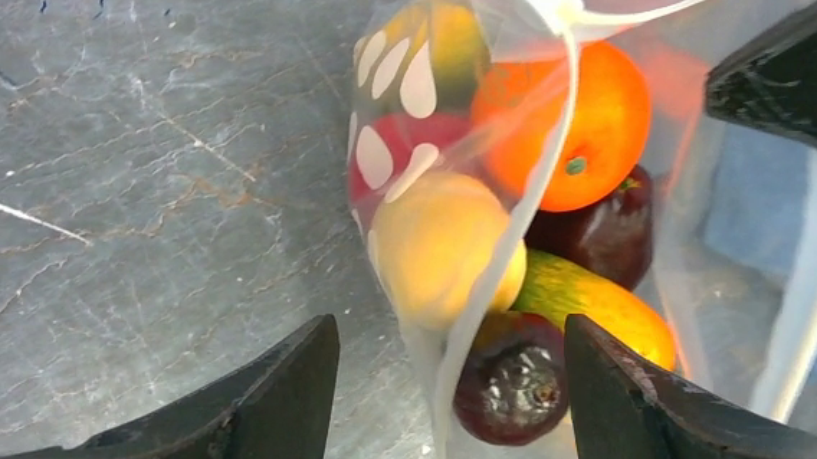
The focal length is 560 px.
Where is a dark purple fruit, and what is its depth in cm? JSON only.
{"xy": [511, 400], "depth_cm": 19.5}
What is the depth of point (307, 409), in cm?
11.8
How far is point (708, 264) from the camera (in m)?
0.429
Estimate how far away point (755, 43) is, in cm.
14.5
